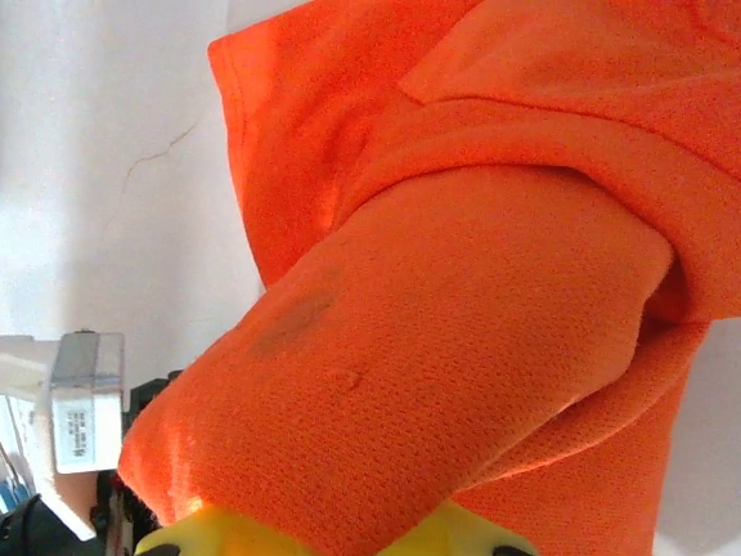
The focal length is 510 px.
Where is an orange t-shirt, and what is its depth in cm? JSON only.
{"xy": [493, 312], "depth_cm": 9.6}
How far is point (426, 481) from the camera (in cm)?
7.1
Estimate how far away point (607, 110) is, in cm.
15.1
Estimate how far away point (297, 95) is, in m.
0.258
